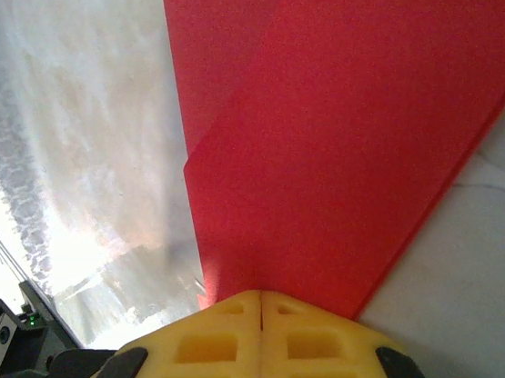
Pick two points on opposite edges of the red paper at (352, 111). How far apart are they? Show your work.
True span ≈ 4.1 cm
Opposite edges: (258, 50), (453, 177)
Apparent span = √((453 − 258)² + (177 − 50)²) = 233 px
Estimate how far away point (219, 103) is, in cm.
8.2
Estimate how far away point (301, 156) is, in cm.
7.0
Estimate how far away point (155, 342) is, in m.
0.066
